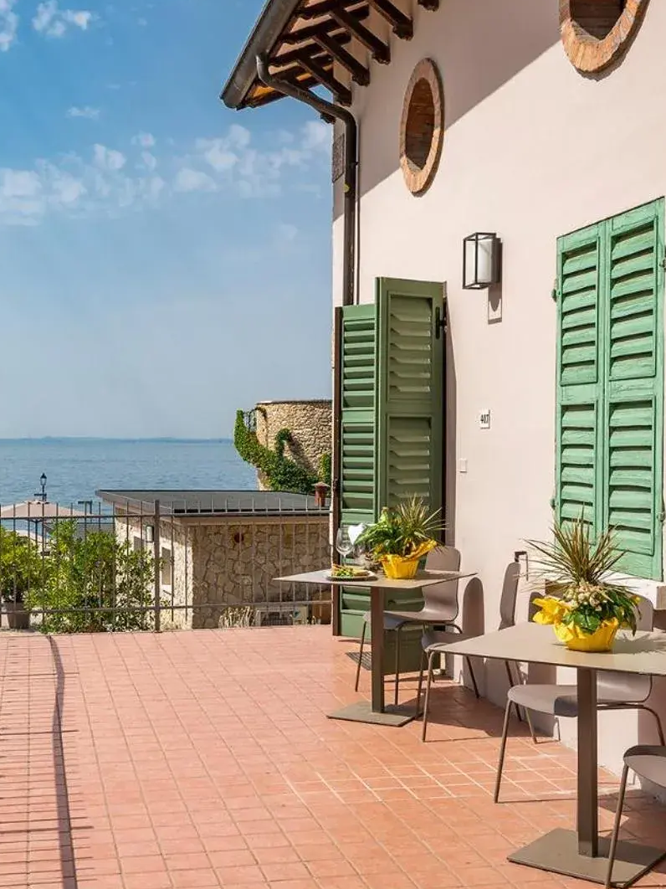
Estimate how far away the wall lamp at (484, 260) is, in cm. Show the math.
Endpoints: (481, 232), (481, 289)
Physical size ~ 35.2 cm
Apparent size = 289 - 232 = 57 px
Focal length ~ 1130 px
Depth = focal length * physical size / apparent size = 1130 * 35.2 / 57 = 697.8 cm
